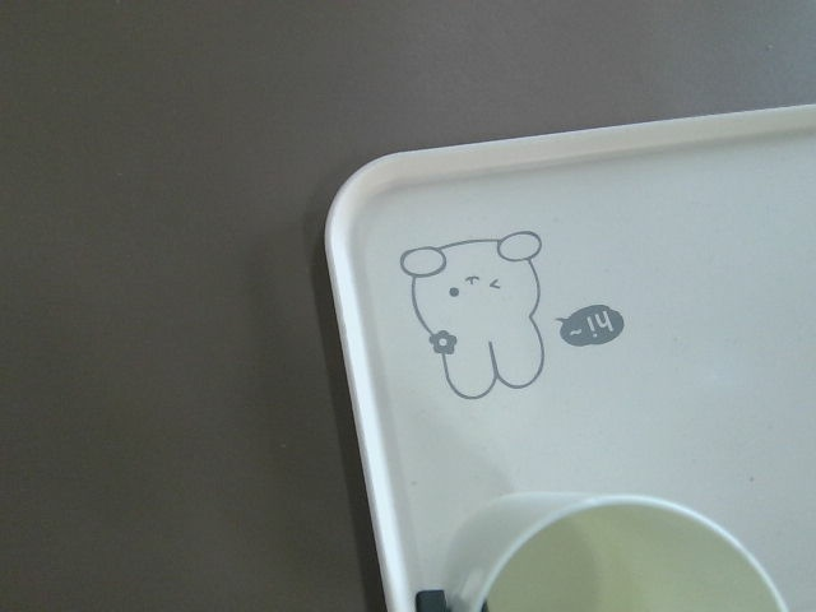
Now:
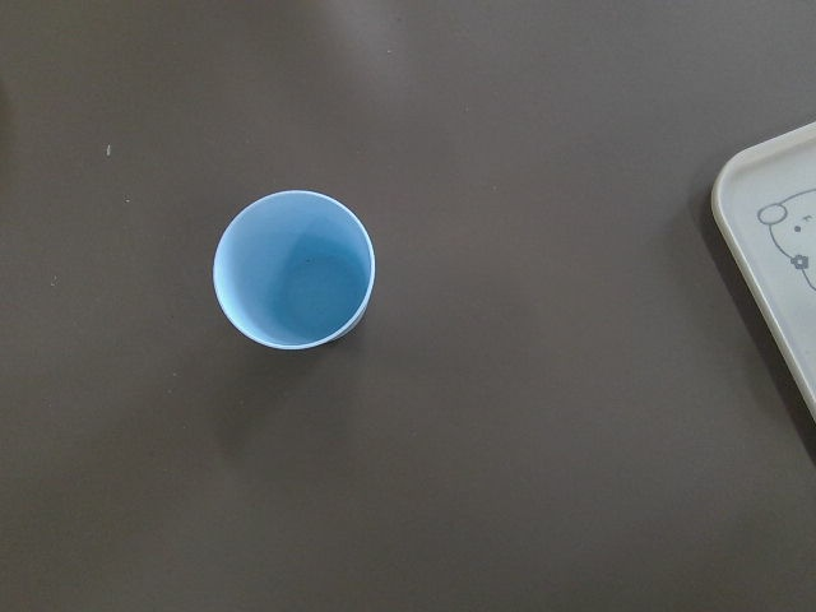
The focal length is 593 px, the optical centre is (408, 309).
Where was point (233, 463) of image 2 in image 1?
out of view
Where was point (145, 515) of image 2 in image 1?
out of view
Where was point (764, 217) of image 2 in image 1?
[409, 263]
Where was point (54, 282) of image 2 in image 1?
out of view
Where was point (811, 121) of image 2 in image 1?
[522, 144]
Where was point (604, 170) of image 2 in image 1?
[189, 130]
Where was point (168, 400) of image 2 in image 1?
out of view
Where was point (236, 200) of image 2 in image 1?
out of view
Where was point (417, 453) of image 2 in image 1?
out of view
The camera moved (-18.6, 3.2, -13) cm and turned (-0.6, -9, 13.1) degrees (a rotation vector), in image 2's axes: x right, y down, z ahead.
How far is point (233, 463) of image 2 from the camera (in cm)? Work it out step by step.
Same point in image 1: out of view, so can't triangulate
Depth ≈ 35.0 cm
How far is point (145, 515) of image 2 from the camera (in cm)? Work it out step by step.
Same point in image 1: out of view, so can't triangulate
Depth ≈ 34.6 cm
